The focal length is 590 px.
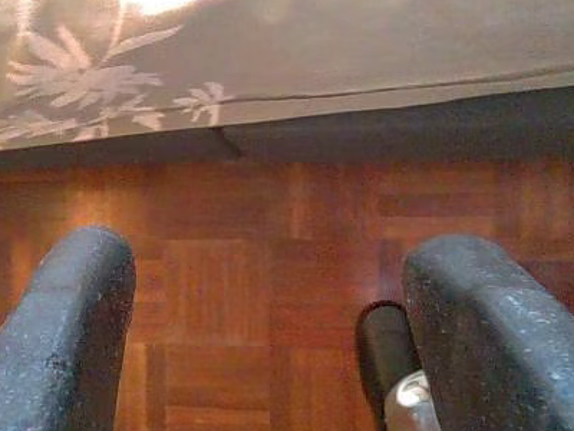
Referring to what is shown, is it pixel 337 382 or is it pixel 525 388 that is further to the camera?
pixel 337 382

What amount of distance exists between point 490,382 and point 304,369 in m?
0.627

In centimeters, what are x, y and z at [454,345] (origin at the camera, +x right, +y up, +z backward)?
(2.5, -1.9, -8.7)

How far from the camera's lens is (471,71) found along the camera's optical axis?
12.36 inches

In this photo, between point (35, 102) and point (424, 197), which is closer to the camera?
point (35, 102)

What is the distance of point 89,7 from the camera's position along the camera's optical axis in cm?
25.7

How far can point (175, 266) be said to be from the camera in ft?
2.258

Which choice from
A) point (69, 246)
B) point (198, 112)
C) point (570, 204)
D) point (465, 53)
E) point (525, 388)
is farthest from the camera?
point (570, 204)

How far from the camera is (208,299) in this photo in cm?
68.7

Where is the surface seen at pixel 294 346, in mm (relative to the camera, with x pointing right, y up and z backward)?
(8, -157, -681)

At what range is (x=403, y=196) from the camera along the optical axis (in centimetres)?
67.0

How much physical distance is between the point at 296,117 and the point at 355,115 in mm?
38

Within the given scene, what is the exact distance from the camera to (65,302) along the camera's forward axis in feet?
0.226

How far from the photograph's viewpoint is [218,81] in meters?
0.326

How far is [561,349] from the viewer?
6.8cm

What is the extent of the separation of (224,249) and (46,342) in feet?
2.051

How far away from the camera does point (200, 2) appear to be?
0.252 m

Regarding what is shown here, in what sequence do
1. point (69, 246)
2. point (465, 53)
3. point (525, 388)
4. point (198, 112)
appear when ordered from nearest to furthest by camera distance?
point (525, 388) → point (69, 246) → point (465, 53) → point (198, 112)

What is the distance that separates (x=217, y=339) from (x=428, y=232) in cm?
27.8

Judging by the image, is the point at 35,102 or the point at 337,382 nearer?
the point at 35,102

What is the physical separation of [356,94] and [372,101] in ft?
0.055

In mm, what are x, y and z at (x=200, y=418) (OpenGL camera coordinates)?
(-107, -251, -691)

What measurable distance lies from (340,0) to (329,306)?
466 mm
